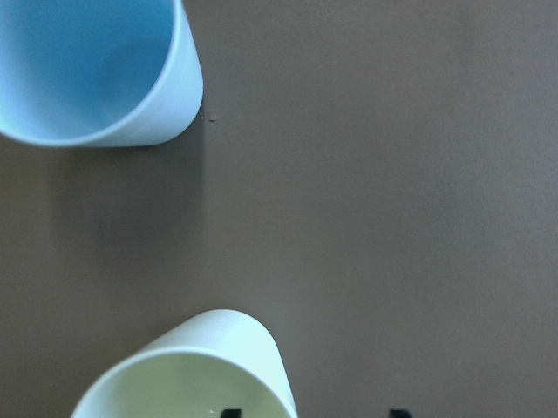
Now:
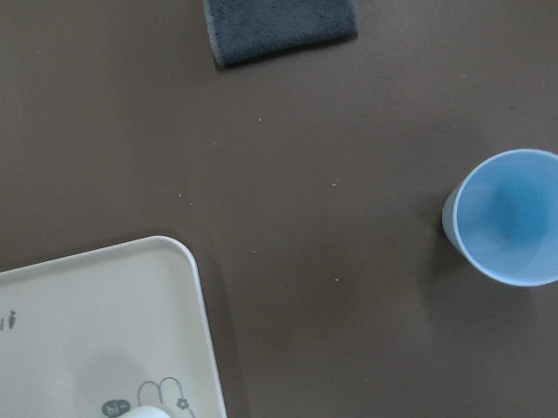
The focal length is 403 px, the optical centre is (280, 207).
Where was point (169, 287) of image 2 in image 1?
out of view
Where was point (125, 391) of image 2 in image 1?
out of view
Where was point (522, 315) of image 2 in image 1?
[186, 240]
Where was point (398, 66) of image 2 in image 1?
out of view
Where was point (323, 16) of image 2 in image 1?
out of view
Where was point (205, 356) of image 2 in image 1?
out of view
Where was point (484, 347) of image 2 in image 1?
[126, 281]
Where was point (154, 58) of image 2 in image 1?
out of view
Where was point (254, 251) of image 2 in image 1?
out of view
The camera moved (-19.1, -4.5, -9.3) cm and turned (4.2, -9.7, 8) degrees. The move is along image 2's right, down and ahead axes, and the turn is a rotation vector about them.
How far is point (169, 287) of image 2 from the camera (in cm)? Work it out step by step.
Same point in image 1: out of view, so can't triangulate
Depth by eye ≈ 35.1 cm
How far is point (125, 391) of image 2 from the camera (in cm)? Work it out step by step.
Same point in image 1: out of view, so can't triangulate
Depth by eye ≈ 35.5 cm
